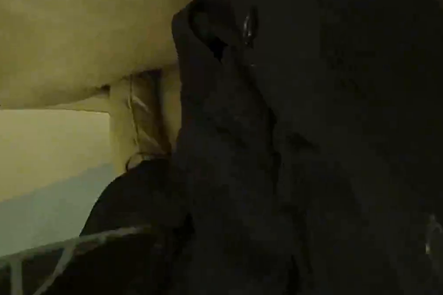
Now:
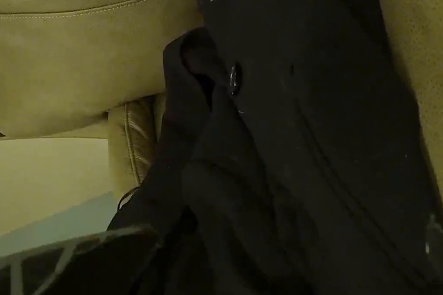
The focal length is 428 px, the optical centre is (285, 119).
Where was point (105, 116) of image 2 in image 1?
[107, 89]
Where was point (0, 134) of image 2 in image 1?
out of view
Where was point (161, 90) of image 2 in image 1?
[168, 63]
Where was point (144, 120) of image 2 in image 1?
[148, 95]
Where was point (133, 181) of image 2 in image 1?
[136, 155]
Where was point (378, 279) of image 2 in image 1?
[416, 279]
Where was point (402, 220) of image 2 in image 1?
out of view
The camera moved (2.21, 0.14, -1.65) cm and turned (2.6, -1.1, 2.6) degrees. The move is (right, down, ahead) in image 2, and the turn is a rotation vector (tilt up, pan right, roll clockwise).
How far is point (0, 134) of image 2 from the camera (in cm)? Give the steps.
Same point in image 1: out of view, so can't triangulate
Estimated depth ≈ 61.0 cm
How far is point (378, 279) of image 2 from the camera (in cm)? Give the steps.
Same point in image 1: (416, 279)
Lens distortion: too large to triangulate
Estimated depth ≈ 20.2 cm
